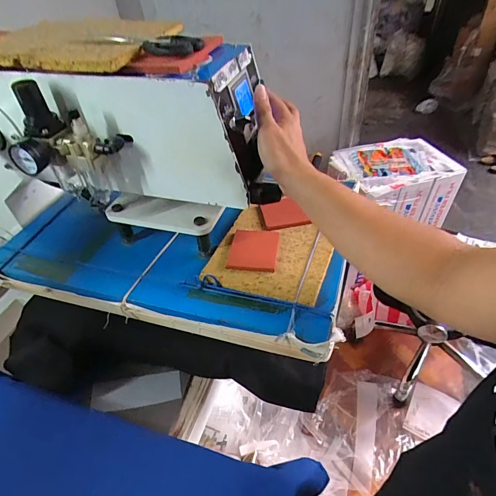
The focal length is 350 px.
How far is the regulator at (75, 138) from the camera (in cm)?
45.4
